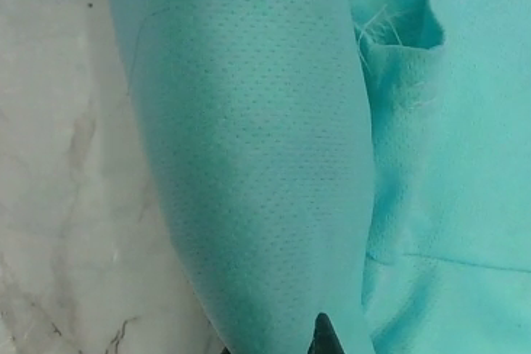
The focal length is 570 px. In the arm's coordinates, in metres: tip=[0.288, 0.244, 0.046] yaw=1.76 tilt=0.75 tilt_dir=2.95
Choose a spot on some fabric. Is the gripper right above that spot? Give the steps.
Fabric: pixel (459, 128)
Going straight down, the gripper lands at: (261, 296)
Gap right in the picture ≈ 0.064 m
Gap up in the picture ≈ 0.051 m
Picture right, in the arm's axes = (cos(yaw), sin(yaw)) = (cos(1.76), sin(1.76)) = (-0.188, 0.982)
Picture up, in the arm's axes = (-sin(yaw), cos(yaw)) = (-0.982, -0.188)
Move = gap right × picture right + gap up × picture up = 0.064 × (-0.188, 0.982) + 0.051 × (-0.982, -0.188) = (-0.062, 0.053) m
Target = tip + move = (0.288, 0.244) + (-0.062, 0.053) = (0.226, 0.297) m
Length of the move = √((-0.062)² + 0.053²) = 0.082 m
Lined up (within 0.02 m)? 0.082 ≥ 0.02, so no
